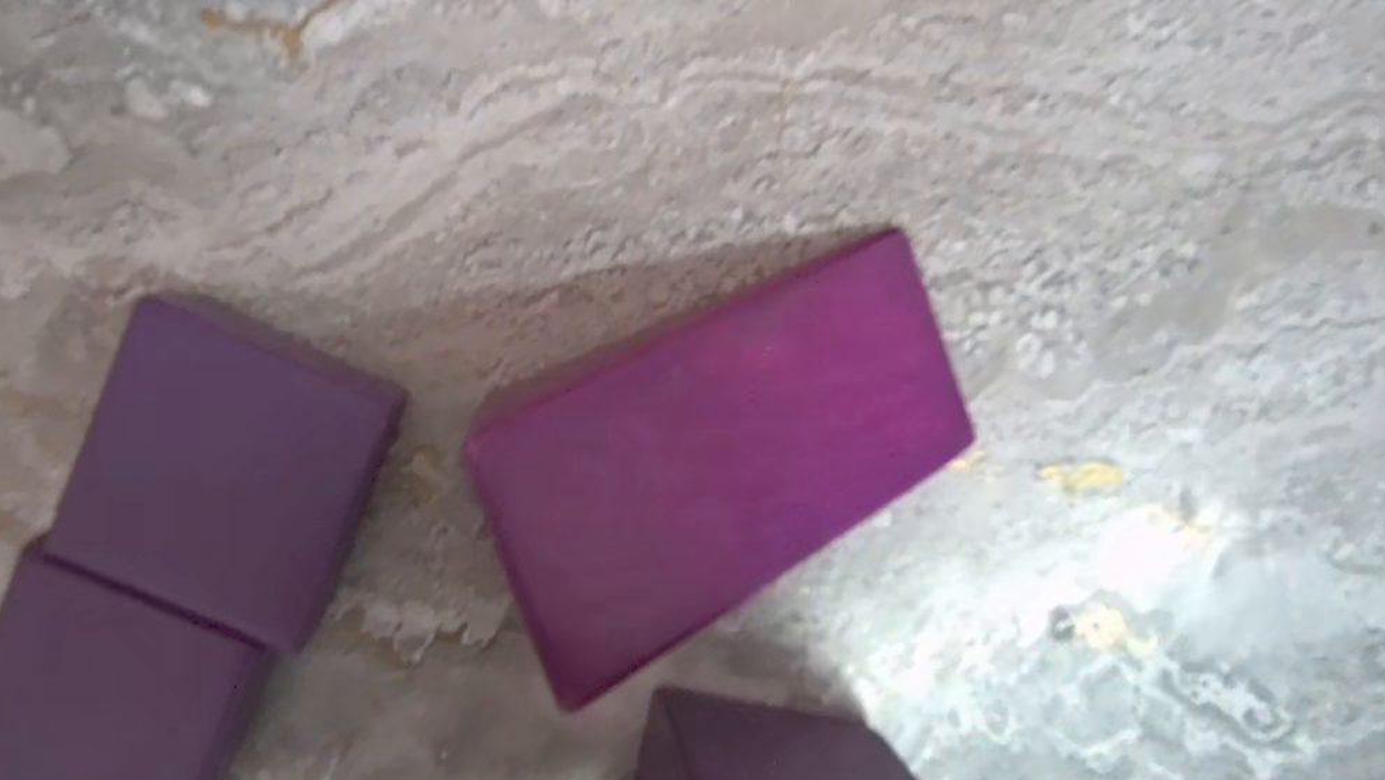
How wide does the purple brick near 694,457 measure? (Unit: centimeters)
3.0
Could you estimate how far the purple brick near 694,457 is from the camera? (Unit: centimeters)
10.5
